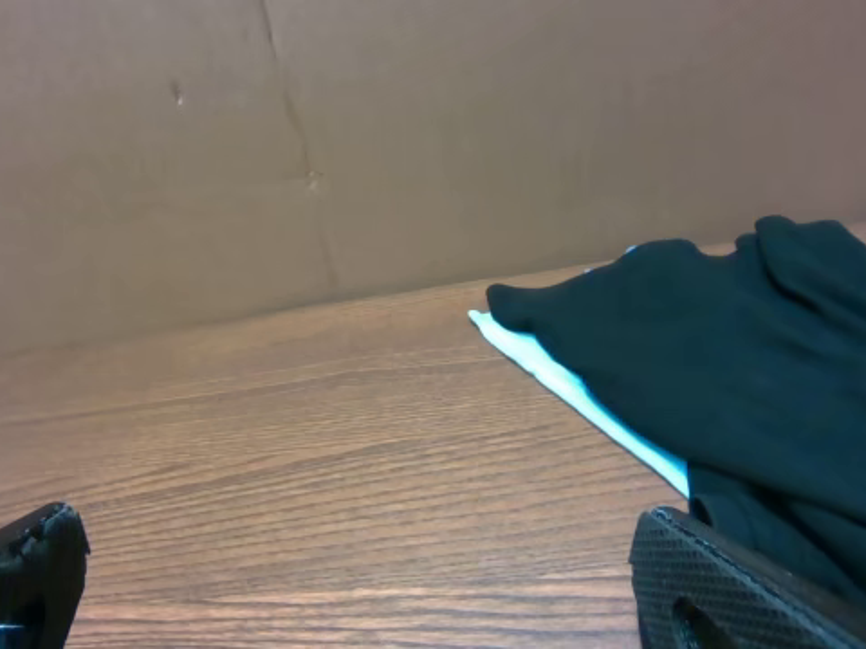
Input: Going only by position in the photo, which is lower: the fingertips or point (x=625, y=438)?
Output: The fingertips are lower in the photo.
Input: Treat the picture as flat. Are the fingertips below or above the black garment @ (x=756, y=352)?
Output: In the picture, the fingertips are below the black garment @ (x=756, y=352).
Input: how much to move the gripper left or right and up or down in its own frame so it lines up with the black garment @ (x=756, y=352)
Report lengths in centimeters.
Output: Shift 27.3 cm right and 11.4 cm down.
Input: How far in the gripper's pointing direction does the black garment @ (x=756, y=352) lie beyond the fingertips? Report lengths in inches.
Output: That'd be 11.3 in.
